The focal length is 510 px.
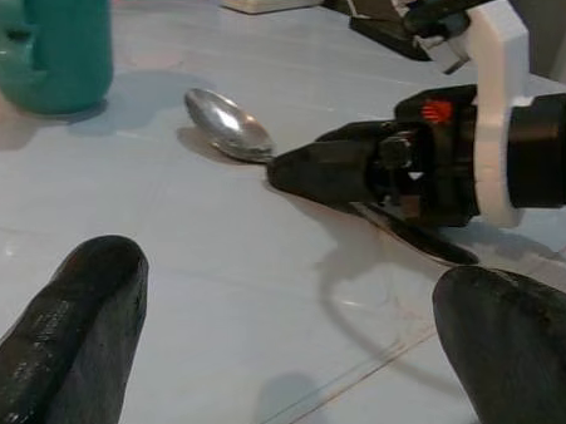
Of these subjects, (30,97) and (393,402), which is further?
(30,97)

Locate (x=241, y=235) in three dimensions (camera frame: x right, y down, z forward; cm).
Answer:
(-1.9, 1.1, 23.1)

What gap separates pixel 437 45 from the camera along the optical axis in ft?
0.707

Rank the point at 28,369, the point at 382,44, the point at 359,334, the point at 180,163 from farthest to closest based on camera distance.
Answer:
the point at 382,44 → the point at 180,163 → the point at 359,334 → the point at 28,369

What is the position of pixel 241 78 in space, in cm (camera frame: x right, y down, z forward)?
(-3.6, -11.2, 43.5)

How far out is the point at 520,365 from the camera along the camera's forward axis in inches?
2.95

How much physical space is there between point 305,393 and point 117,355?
0.308 ft

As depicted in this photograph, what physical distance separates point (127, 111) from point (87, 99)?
30mm

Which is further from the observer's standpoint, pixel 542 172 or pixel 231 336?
pixel 542 172

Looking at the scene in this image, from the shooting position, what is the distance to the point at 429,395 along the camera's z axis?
0.166 meters

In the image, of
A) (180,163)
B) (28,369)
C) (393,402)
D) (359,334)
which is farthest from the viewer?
(180,163)

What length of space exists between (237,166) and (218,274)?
0.100 m

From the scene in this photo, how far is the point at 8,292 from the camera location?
0.592 ft

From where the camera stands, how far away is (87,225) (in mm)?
224

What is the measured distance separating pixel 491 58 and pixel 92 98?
236 mm

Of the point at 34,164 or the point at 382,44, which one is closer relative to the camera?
the point at 34,164

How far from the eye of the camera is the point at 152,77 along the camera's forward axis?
0.411 metres

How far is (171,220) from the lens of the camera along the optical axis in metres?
0.236

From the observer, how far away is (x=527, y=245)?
25.1cm

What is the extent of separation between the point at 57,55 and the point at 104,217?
118 mm

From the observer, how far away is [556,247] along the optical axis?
0.254 meters

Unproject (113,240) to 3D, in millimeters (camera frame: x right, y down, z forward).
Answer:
(-32, 5, 93)

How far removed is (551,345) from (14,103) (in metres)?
0.320
